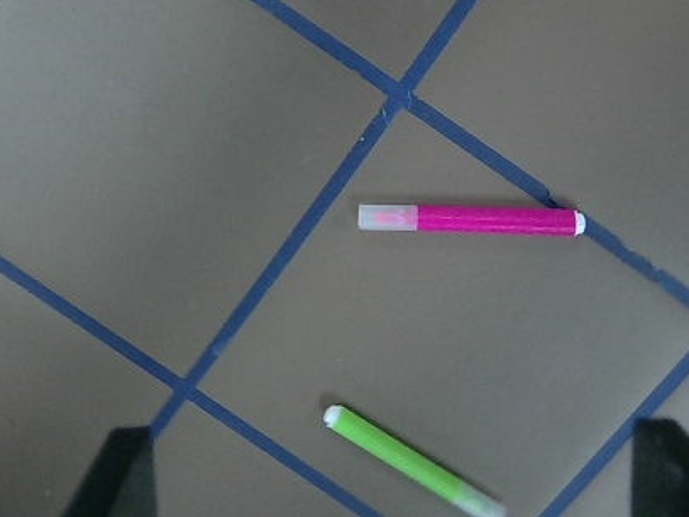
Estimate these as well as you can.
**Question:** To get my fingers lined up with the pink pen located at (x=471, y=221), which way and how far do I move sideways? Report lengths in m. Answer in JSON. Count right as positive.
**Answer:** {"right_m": 0.070}

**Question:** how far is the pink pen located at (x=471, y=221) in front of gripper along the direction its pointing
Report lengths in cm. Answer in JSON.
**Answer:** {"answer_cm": 30.5}

